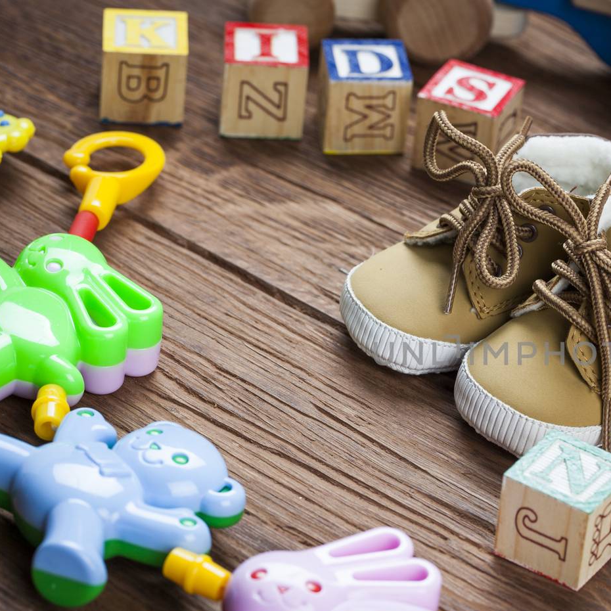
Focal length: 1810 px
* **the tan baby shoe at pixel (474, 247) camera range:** 535 millimetres
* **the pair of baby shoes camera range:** 527 millimetres
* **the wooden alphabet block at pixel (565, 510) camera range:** 468 millimetres
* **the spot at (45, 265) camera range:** 517 millimetres
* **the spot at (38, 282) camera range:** 516 millimetres
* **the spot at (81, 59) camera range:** 666 millimetres
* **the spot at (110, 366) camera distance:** 510 millimetres
